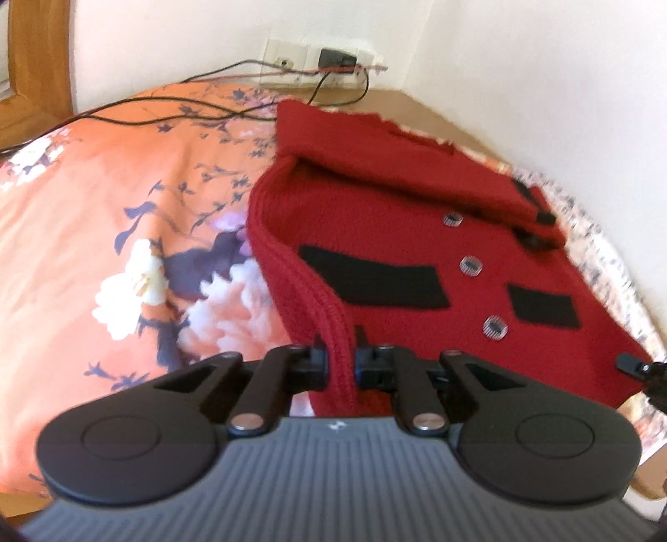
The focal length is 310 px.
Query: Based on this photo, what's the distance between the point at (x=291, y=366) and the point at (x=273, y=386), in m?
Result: Around 0.02 meters.
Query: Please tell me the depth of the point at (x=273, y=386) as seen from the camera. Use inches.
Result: Around 3 inches.
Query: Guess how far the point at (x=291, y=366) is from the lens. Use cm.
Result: Around 10 centimeters.
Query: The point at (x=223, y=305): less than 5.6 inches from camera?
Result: No.
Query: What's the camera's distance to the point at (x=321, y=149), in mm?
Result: Around 309 millimeters.
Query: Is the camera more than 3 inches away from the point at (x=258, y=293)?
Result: Yes.
